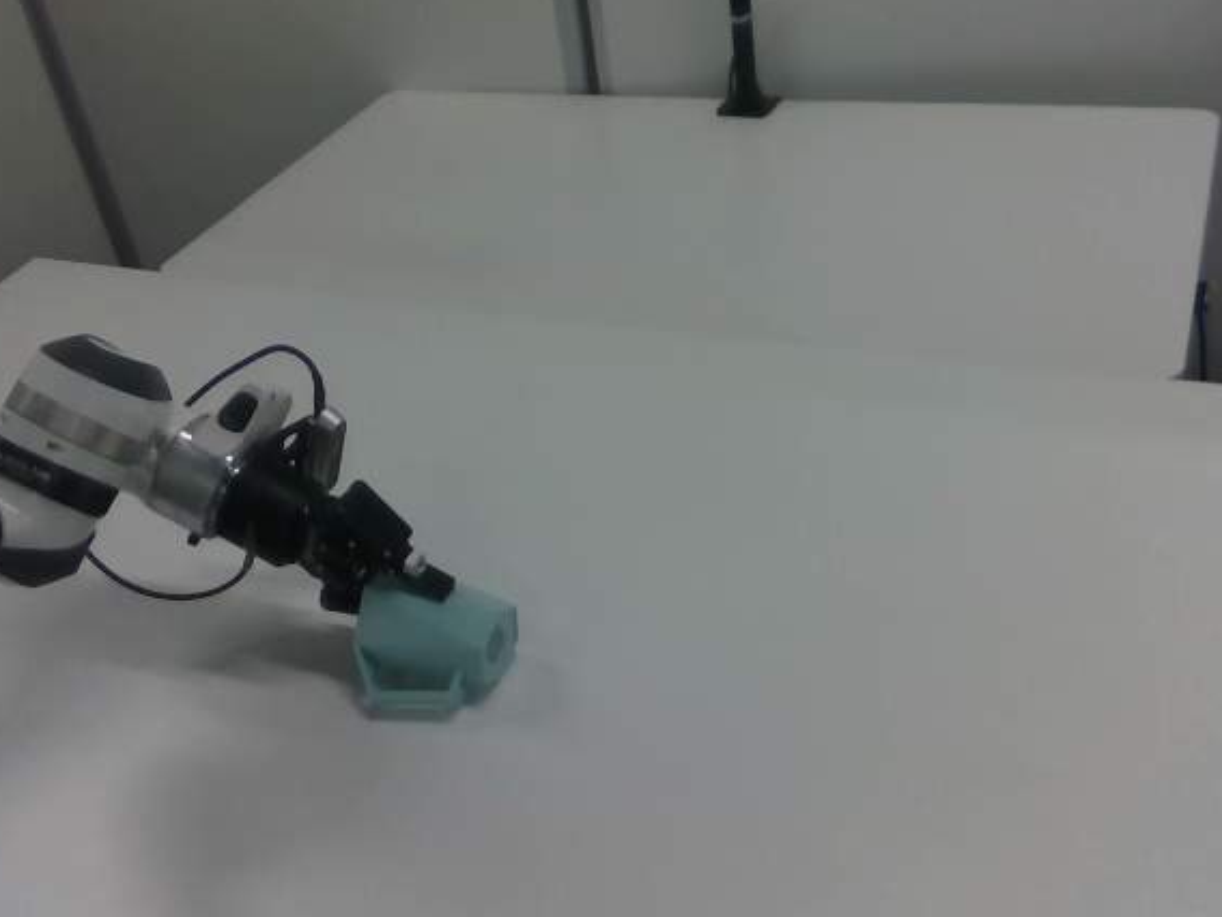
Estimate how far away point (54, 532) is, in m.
0.91
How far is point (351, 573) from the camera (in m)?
1.00
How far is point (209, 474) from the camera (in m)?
0.98
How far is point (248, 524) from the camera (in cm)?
98.0
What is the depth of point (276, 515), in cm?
97.5
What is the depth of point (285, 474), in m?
0.99
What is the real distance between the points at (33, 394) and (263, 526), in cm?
18.8
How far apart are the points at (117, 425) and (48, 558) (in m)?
0.10
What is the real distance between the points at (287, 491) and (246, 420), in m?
0.06
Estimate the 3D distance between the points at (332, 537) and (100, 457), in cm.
17.7
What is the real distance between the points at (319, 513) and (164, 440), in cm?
13.1
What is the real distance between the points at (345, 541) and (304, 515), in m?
0.04
